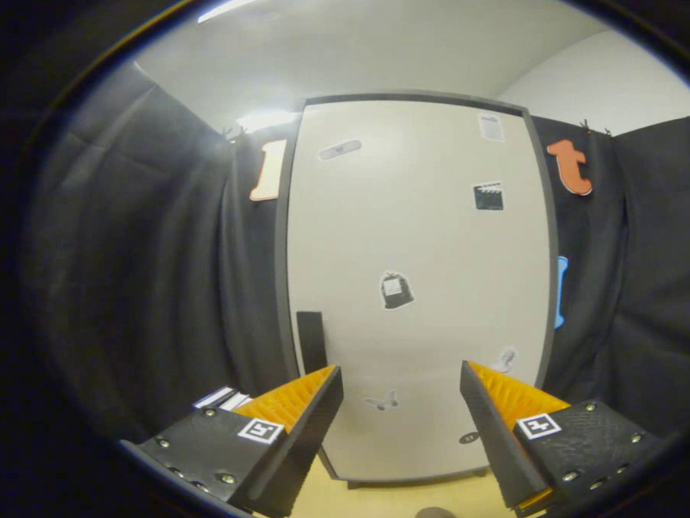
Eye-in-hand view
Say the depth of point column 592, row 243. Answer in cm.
about 51.8 cm
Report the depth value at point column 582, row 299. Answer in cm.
about 53.3 cm
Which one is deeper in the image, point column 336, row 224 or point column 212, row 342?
point column 212, row 342
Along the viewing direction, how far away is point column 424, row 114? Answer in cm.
about 32.2 cm
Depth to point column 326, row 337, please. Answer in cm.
about 33.4 cm
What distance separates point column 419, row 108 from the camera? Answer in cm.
about 32.3 cm
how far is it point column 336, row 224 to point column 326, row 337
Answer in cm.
about 17.7 cm
